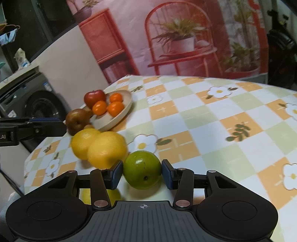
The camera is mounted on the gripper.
How much is the distance from the surface at (94, 78) to the green fruit at pixel (142, 169)?
A. 2.061 m
B. 1.167 m
Answer:
B
From the surface at (125, 86), how far is the surface at (30, 160)?
A. 0.450 m
B. 0.220 m
C. 0.922 m
D. 1.890 m
Answer:
A
Depth of the green fruit at pixel (142, 169) from the viewer?
A. 0.065 m
B. 0.127 m
Answer:
B
